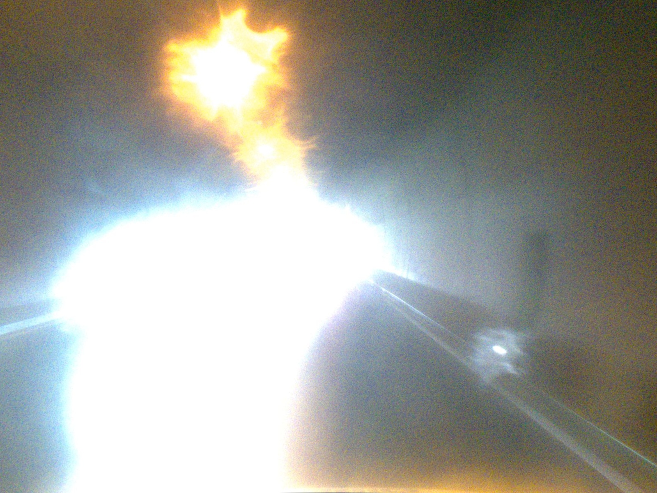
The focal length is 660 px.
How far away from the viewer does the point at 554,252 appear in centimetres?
1044

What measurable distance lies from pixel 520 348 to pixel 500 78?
4.74 metres

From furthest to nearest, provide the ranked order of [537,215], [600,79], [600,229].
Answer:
[537,215] → [600,229] → [600,79]

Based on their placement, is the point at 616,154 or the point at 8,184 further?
the point at 8,184

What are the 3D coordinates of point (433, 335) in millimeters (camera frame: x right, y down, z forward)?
(1833, 1475, 11588)

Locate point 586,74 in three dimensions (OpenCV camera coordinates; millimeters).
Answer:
(3437, -2173, 8788)

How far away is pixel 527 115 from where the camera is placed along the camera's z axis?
37.7ft

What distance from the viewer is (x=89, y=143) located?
18.2 meters

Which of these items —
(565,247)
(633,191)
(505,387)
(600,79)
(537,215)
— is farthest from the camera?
(537,215)

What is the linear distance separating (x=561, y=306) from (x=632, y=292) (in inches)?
79.0

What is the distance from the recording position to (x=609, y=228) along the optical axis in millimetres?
8620

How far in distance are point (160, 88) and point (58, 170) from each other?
3.47 metres

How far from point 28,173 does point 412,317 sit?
921 centimetres

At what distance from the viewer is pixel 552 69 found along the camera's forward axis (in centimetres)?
989

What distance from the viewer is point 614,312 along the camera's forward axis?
822 centimetres

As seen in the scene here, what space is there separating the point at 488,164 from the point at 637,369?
303 inches

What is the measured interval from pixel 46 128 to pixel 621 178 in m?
12.6

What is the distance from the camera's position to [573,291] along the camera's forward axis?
31.5 feet

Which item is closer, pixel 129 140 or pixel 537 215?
pixel 537 215

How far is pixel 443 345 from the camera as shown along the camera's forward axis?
1039 cm

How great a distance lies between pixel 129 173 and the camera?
23007 mm

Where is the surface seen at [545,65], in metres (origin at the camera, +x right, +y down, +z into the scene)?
(3.31, -2.63, 10.05)

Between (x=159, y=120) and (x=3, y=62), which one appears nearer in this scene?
(x=3, y=62)
